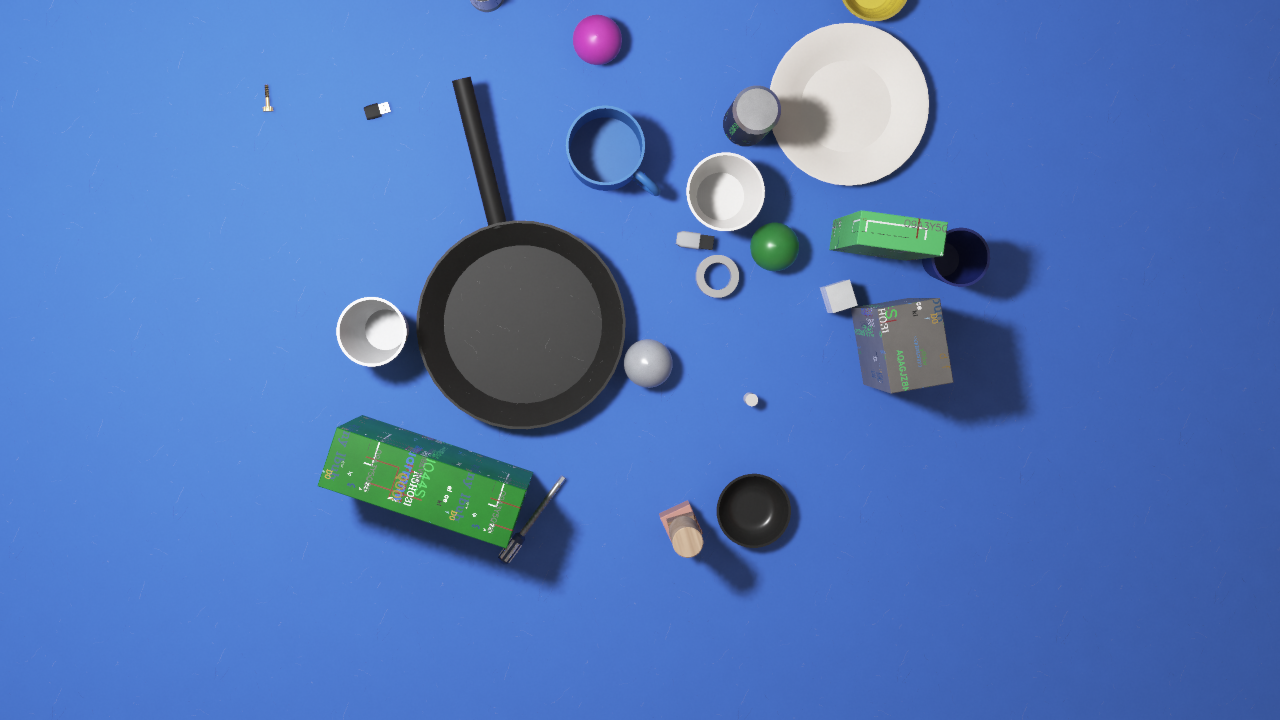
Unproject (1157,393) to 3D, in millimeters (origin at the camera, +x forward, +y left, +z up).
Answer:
(1723, -618, -40)

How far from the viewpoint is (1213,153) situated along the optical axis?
171.3 centimetres

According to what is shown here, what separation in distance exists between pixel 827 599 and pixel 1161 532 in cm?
40.9

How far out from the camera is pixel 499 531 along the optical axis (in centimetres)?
154.4

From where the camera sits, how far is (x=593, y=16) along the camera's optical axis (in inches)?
64.72

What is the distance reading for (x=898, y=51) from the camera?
1679 millimetres

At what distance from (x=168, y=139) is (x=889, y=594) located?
3.296 ft

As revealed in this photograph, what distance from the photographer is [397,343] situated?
5.554 feet

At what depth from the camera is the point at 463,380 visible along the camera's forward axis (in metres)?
1.692

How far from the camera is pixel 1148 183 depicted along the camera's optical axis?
1.712 m

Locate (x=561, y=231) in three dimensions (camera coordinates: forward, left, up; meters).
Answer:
(1.652, 0.090, 0.147)

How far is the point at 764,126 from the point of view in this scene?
156.4 cm

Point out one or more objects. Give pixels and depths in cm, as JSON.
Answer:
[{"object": "can", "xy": [751, 115], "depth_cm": 156.3}, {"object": "cup", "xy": [725, 191], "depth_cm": 169.5}]

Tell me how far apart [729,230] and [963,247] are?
28.2cm

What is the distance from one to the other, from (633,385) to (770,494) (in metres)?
0.208
